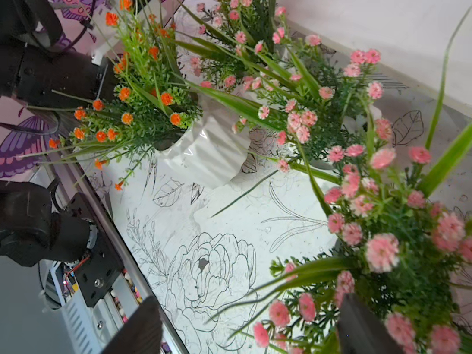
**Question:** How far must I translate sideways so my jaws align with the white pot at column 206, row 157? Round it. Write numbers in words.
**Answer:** five centimetres left

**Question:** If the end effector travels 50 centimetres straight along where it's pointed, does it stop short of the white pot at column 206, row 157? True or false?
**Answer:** false

